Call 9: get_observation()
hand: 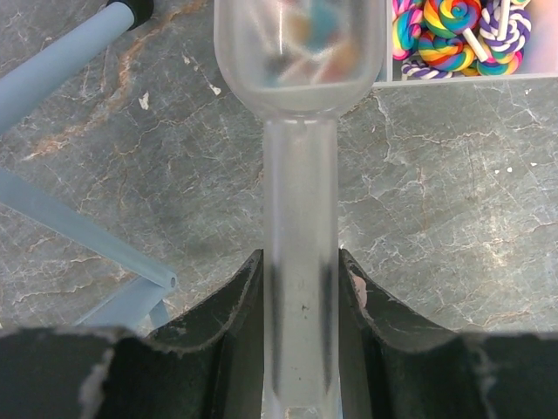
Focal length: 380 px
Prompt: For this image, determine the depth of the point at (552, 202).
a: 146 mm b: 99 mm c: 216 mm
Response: c

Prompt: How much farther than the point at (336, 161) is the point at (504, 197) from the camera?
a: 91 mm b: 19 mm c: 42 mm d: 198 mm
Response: a

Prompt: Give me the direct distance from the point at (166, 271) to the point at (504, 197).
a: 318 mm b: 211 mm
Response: b

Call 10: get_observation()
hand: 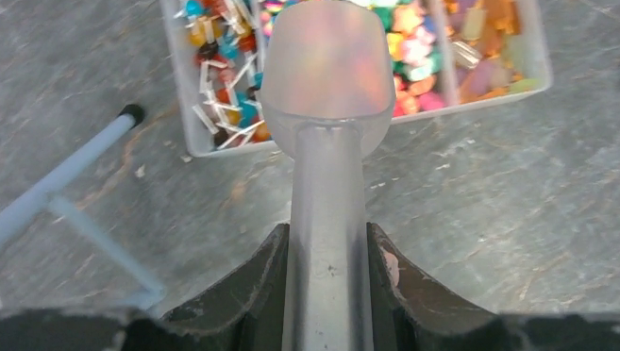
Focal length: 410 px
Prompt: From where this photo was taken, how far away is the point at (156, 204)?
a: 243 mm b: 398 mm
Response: b

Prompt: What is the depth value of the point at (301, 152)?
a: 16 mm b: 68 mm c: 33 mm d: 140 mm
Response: d

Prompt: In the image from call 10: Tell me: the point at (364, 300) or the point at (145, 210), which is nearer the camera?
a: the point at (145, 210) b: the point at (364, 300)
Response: b

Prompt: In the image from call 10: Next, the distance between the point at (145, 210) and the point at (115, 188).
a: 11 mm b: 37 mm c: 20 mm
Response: b

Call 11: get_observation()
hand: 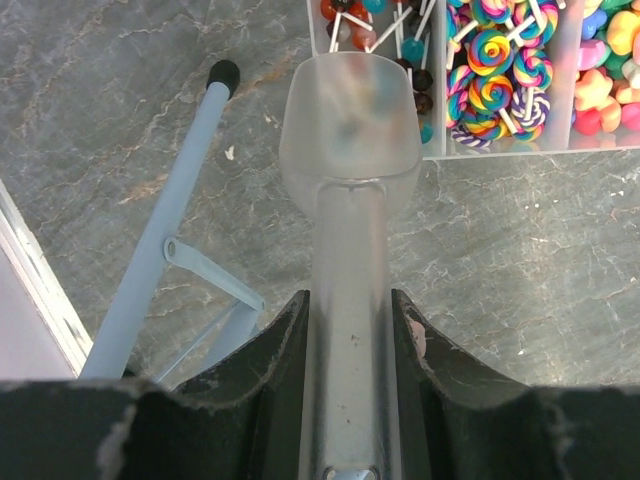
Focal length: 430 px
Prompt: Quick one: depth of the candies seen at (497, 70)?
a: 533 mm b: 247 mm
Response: b

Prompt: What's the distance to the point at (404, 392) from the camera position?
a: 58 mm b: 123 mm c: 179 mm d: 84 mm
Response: d

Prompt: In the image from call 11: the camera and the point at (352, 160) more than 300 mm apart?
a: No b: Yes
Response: a

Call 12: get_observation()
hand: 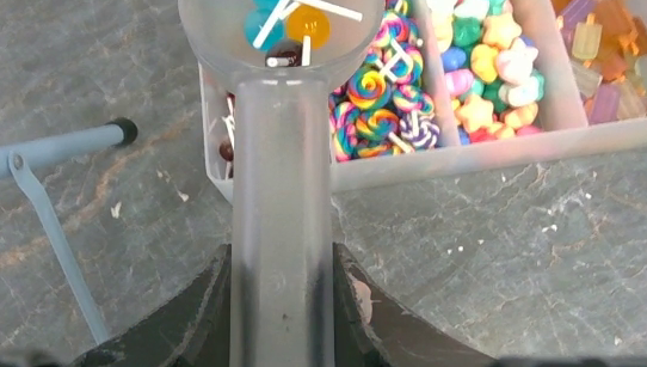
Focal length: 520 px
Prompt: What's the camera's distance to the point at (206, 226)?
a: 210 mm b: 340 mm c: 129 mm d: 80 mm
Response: b

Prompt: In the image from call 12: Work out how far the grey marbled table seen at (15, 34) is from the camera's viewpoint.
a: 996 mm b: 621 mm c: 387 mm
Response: c

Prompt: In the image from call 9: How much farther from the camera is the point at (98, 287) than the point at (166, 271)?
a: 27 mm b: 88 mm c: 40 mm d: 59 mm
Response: d

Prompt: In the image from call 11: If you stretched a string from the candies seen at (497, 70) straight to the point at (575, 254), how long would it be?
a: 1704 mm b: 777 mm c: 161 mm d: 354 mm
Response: c

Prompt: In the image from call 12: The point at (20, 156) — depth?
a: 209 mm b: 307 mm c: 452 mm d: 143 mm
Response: a

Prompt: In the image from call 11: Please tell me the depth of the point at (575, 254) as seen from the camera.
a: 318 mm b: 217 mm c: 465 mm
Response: a

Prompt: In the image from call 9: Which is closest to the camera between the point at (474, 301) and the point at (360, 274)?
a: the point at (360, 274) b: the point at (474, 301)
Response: a

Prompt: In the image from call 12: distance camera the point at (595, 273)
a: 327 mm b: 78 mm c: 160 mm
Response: a

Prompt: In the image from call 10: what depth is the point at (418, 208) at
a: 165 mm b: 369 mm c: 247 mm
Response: b

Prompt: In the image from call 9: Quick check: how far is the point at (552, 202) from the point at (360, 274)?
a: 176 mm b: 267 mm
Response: a

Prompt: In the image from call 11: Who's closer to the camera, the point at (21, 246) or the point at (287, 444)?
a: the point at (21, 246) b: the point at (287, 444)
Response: b

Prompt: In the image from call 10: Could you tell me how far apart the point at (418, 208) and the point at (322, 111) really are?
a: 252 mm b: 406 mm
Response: a

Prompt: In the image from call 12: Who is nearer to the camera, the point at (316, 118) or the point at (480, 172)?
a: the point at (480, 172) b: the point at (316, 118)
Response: b

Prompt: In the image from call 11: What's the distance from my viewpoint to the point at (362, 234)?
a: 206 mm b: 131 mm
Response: b

